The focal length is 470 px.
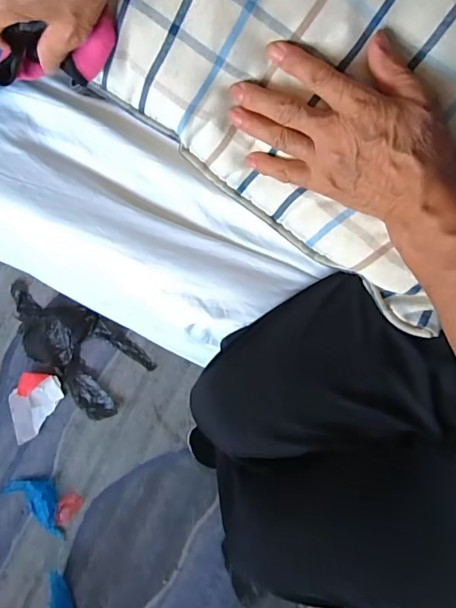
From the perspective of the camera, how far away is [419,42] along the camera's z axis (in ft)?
1.051

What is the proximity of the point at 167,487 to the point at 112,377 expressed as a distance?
22.6 centimetres

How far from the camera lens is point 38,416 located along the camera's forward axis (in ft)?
2.932

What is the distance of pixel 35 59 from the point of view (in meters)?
0.353

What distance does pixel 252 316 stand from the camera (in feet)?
1.548

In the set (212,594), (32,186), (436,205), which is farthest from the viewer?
(212,594)

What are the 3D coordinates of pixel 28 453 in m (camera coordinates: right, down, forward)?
(-0.384, 0.281, 0.889)

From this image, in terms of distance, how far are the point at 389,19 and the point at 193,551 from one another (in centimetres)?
86.9

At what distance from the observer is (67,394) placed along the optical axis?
90.5cm

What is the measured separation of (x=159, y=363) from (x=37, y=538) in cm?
38.5

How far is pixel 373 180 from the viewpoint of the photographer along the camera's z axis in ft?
1.075

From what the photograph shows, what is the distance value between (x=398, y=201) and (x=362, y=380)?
6.21 inches

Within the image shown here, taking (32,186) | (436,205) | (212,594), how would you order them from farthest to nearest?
1. (212,594)
2. (32,186)
3. (436,205)

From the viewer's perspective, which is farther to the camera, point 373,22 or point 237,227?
point 237,227

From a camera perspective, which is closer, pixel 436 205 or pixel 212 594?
pixel 436 205

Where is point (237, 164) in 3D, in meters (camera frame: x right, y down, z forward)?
(0.007, -0.120, 0.391)

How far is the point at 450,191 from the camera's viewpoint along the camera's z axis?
0.309 meters

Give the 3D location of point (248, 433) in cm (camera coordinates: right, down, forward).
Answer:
(1.6, 11.4, 43.9)

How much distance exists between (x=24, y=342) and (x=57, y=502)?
29.7 centimetres

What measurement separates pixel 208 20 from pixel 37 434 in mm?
814

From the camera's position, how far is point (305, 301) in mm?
446

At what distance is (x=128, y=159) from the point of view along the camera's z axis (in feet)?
1.469

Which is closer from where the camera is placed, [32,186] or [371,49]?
[371,49]
